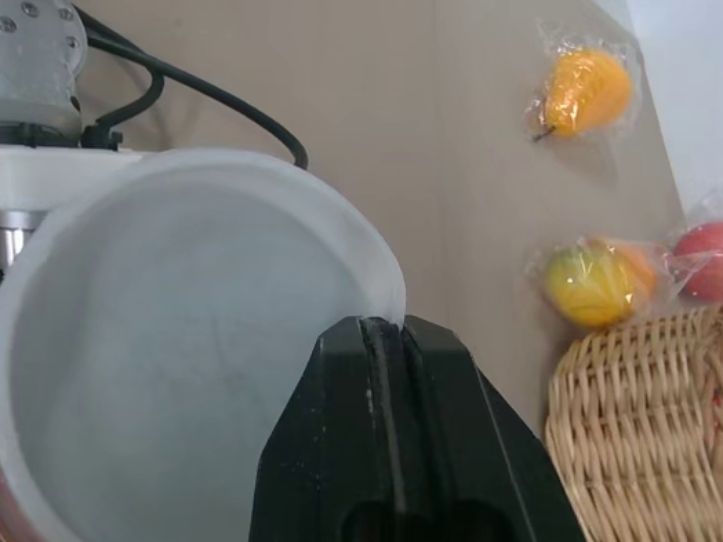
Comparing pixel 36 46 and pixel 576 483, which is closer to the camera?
pixel 36 46

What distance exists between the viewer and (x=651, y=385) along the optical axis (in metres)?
0.332

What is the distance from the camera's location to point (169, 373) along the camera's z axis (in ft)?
0.326

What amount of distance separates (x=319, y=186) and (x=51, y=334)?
49 mm

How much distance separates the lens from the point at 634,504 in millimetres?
317

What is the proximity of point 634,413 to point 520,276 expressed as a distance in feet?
0.404

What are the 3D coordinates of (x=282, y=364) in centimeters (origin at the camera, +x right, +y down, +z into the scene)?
(-1.6, 1.8, 10.6)

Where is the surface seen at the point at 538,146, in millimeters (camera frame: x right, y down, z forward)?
(158, -110, 491)

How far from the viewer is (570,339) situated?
16.42 inches

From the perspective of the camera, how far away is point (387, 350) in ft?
0.265

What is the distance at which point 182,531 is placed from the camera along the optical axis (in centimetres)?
8.9

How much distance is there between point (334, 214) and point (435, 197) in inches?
11.53

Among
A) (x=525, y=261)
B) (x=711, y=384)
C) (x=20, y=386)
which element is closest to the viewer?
(x=20, y=386)

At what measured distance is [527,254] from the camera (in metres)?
0.422

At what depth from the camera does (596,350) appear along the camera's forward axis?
0.381 metres

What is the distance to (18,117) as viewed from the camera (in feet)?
0.585

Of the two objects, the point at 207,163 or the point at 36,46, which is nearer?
the point at 207,163

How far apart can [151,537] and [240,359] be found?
3.4cm

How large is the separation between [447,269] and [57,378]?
29.8cm

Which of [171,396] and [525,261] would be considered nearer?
[171,396]

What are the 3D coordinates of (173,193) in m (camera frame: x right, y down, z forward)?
(-0.031, -0.013, 0.087)

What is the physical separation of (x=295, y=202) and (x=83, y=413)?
0.051 metres

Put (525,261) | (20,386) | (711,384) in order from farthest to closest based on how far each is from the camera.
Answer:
(525,261) > (711,384) > (20,386)
